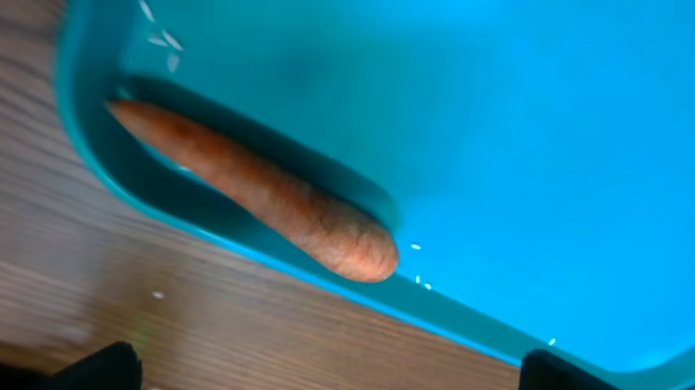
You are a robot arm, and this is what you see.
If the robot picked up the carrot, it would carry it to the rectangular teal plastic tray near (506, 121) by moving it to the right in the frame.
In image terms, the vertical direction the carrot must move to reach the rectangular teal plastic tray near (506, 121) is up.
